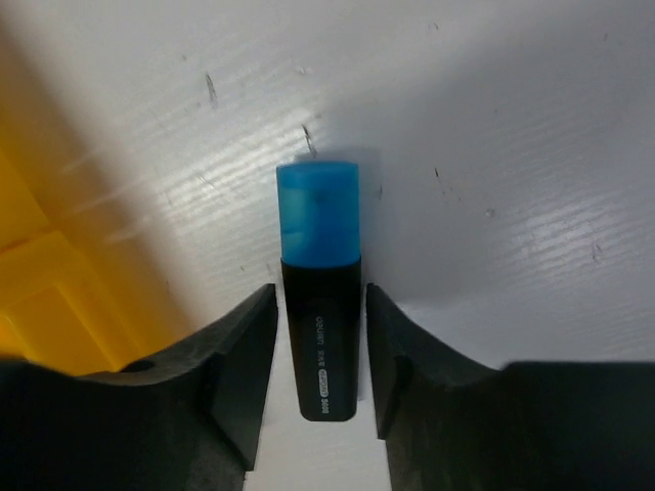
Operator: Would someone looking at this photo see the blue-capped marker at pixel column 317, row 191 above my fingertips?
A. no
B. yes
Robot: B. yes
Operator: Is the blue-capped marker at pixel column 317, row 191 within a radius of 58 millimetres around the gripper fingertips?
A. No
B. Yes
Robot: B. Yes
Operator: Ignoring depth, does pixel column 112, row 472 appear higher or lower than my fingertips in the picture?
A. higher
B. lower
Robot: B. lower
